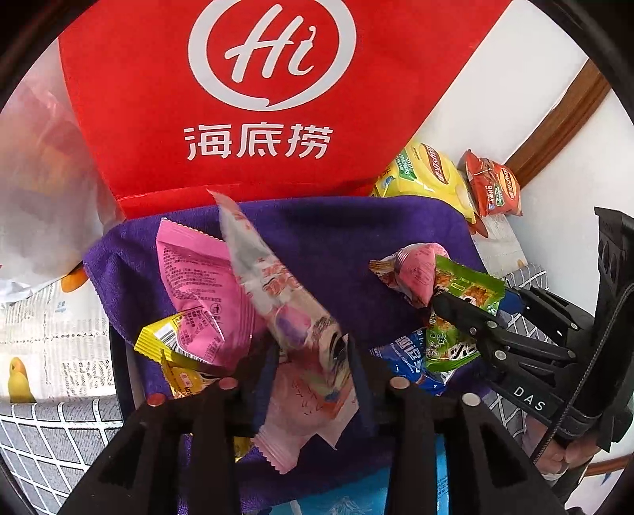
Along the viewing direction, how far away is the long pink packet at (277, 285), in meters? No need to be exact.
Around 0.10 meters.
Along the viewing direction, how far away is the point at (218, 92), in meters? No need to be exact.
Around 0.09 meters.
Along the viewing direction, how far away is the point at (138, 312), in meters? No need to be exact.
Around 0.13 meters.
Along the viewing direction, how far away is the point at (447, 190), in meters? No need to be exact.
Around 0.26 meters.
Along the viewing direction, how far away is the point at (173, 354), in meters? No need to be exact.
Around 0.11 meters.
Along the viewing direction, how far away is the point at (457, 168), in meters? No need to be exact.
Around 0.37 meters.
